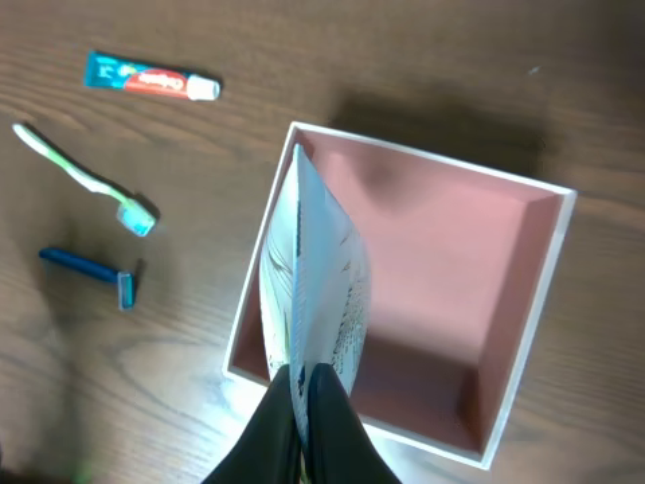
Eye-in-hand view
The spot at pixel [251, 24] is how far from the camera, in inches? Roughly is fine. 16
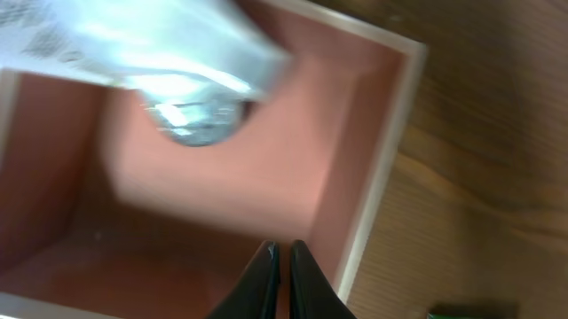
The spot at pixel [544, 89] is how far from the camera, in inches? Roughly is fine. 10
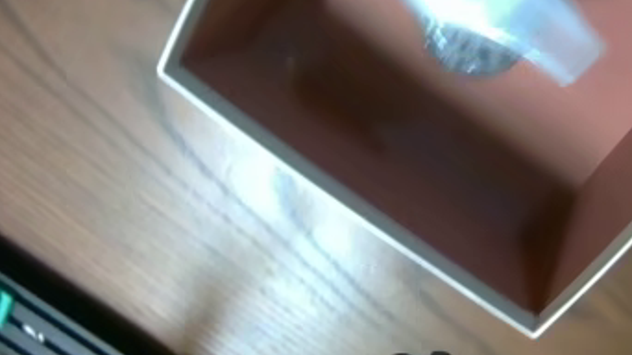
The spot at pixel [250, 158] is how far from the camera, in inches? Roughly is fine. 14
